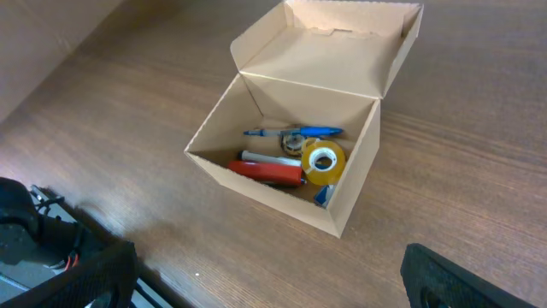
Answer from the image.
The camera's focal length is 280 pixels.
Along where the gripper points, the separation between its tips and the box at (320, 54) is 319 mm.
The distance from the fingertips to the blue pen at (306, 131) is 301 mm.
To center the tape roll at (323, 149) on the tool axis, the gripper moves 66 mm right and 73 mm down.
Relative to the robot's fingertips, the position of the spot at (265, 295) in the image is lower.
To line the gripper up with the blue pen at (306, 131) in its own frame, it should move 47 mm right and 61 mm down.
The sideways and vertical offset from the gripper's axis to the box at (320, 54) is 63 mm right and 38 mm up.
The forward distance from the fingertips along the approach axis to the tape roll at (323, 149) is 255 mm.
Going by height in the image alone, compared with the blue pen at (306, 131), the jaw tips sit lower.
